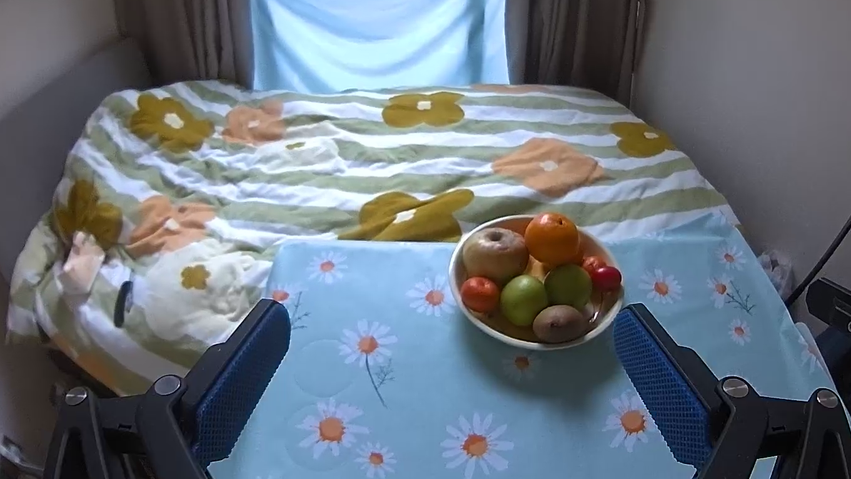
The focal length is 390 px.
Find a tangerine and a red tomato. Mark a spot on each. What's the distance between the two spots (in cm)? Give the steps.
Tangerine: at (551, 235), depth ≈ 38.7 cm
Red tomato: at (479, 292), depth ≈ 37.8 cm
Difference in the image plane ≈ 9.3 cm
Depth difference = 38.7 - 37.8 = 0.9 cm
Distance = √(difference in the image plane² + depth difference²) = √(9.3² + 0.9²) = 9.3 cm
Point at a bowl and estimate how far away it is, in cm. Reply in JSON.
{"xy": [496, 325], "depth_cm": 38.6}
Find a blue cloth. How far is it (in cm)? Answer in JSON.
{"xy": [409, 12], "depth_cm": 148.6}
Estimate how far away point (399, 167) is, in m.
0.99
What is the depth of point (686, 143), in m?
1.19
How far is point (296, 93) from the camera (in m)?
1.27
